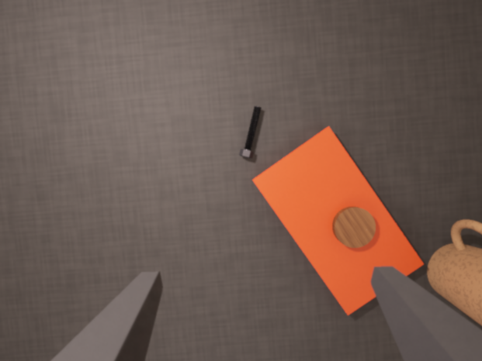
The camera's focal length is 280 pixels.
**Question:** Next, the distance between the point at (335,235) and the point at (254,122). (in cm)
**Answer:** 17.7cm

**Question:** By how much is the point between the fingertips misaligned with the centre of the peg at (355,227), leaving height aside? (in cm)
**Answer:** 12.3cm

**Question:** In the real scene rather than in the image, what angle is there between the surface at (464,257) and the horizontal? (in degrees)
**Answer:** 87 degrees

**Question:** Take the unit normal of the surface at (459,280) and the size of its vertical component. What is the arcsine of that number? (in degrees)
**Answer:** 3 degrees

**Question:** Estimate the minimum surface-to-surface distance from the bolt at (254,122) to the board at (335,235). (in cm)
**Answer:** 2.3cm

